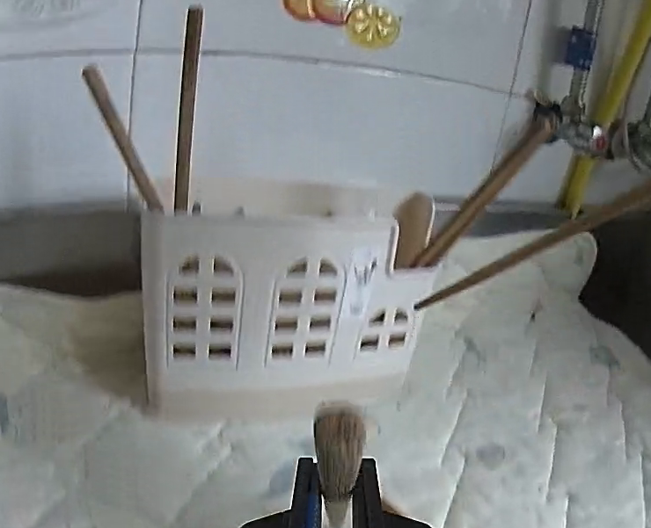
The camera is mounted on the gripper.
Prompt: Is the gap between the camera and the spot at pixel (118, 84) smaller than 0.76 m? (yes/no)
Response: Yes

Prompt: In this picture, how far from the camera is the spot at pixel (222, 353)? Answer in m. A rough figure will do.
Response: Approximately 0.33 m.

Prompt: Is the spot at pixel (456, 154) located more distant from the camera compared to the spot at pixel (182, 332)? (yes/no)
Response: Yes

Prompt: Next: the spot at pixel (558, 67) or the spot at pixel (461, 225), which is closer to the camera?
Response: Pretty sure it's the spot at pixel (461, 225).

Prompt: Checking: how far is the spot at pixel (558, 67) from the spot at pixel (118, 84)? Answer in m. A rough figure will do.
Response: I get 0.40 m.

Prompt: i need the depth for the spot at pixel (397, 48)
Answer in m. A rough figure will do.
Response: Around 0.41 m.

